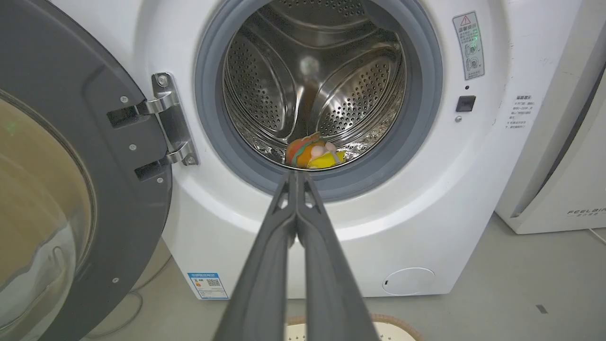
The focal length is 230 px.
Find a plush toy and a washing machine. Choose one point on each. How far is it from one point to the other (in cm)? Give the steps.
Plush toy: pixel (312, 154), depth ≈ 55.8 cm
Washing machine: pixel (164, 91), depth ≈ 31.5 cm
Offset in the image plane ≈ 23.0 cm
Depth offset = 55.8 − 31.5 = 24.3 cm
Total distance = √(offset in the image plane² + depth offset²) = √(23.0² + 24.3²) = 33.5 cm
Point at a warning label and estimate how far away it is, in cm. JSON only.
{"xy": [466, 22], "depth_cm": 26.6}
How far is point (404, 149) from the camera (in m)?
0.357
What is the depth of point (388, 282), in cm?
51.1
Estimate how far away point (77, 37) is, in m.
0.219
